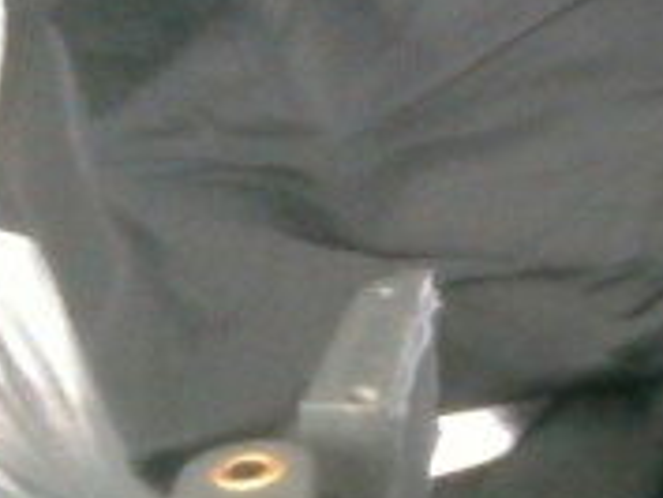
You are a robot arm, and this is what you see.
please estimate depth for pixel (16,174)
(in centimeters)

18.9 cm

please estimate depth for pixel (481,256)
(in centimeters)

13.2 cm

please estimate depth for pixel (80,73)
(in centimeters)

18.9 cm

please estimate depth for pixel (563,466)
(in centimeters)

10.6 cm

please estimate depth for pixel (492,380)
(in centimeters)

11.4 cm

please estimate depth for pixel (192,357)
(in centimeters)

14.2 cm

